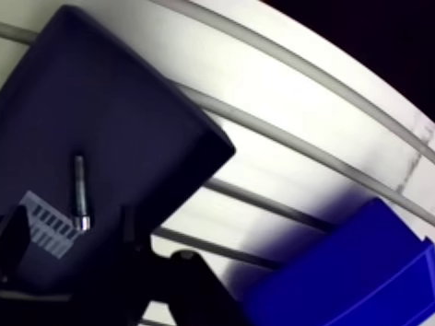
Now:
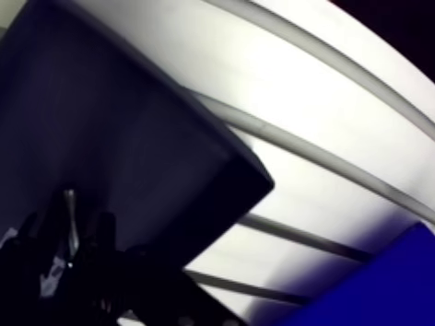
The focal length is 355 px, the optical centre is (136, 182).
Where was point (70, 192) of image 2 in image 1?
[79, 157]
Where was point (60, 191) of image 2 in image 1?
[72, 157]
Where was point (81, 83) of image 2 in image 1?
[92, 75]
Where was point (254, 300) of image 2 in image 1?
[232, 263]
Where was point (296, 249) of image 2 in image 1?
[266, 216]
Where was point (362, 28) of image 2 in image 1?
[313, 33]
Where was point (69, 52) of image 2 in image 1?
[84, 51]
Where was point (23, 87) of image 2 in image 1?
[47, 77]
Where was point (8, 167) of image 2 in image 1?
[32, 140]
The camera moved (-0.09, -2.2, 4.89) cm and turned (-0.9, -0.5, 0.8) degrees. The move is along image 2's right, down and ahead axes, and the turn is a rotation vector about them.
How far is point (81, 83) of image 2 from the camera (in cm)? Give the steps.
Same point in image 1: (92, 75)
Lens distortion: too large to triangulate
Estimated depth ≈ 15.1 cm
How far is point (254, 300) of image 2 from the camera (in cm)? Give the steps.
Same point in image 1: (232, 263)
Lens distortion: too large to triangulate
Estimated depth ≈ 22.6 cm
